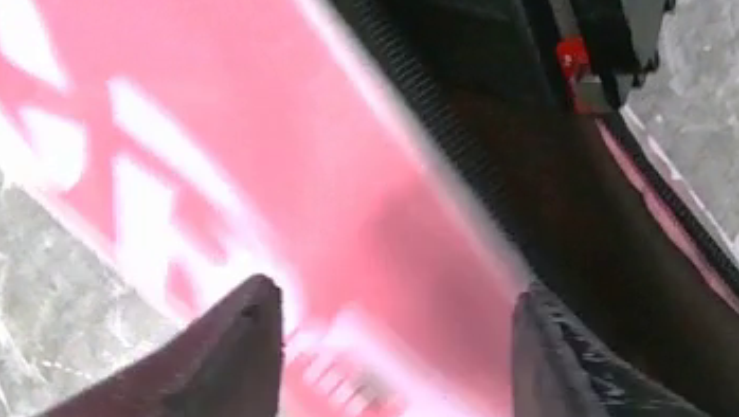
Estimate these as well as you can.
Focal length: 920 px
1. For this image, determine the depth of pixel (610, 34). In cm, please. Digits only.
17.3
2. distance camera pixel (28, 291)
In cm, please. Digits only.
38.5
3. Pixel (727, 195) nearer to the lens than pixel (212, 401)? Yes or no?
no
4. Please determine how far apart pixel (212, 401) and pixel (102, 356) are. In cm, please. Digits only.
2.1
